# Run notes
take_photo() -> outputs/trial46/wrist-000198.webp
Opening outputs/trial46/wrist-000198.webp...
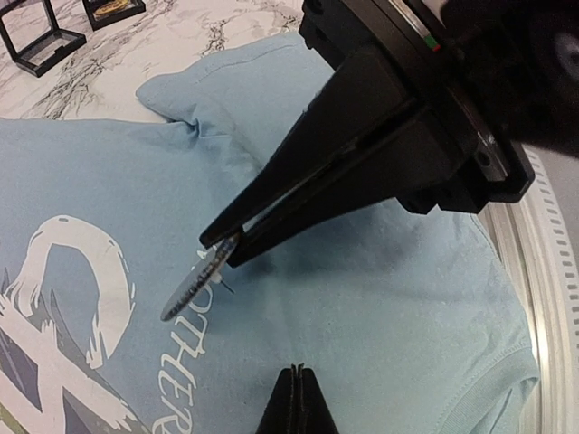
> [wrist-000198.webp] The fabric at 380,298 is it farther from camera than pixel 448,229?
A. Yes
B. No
B
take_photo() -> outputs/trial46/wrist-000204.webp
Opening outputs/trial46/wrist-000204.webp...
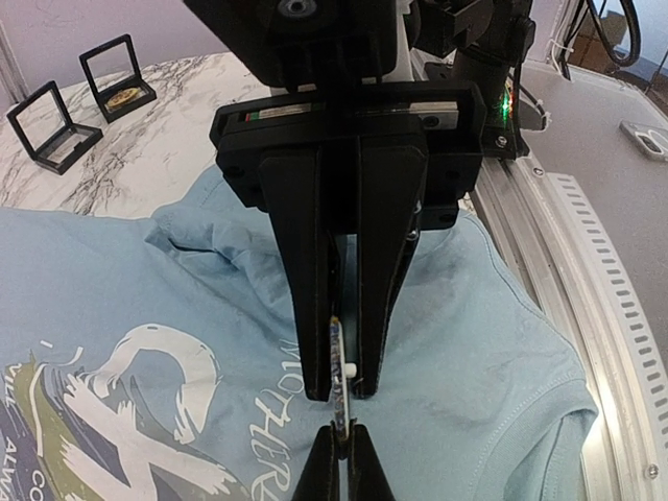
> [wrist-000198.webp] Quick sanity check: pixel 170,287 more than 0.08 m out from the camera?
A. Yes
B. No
A
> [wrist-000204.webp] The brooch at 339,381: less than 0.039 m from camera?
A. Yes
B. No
B
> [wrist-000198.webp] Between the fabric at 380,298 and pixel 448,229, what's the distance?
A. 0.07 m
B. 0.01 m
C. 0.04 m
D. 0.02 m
A
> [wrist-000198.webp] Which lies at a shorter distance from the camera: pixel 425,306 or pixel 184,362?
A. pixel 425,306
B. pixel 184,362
B
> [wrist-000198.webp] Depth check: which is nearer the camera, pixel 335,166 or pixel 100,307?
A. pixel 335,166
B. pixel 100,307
A
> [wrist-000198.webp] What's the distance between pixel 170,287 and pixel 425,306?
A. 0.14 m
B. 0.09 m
A
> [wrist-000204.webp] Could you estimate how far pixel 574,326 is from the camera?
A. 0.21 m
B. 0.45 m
A
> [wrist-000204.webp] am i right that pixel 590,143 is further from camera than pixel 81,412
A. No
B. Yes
B
